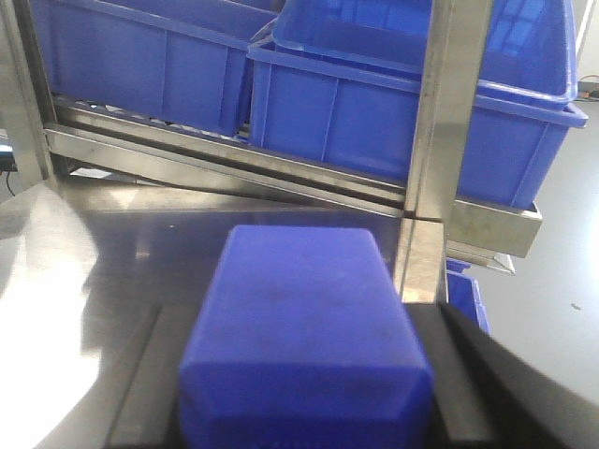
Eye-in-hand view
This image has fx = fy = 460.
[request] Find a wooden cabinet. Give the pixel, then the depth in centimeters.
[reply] Not in the image.
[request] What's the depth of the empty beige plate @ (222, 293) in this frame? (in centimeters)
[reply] Empty beige plate not found.
[request] Which one is closer to the lens, the surface at (228, 69) or the surface at (484, 85), in this image?
[reply] The surface at (484, 85).
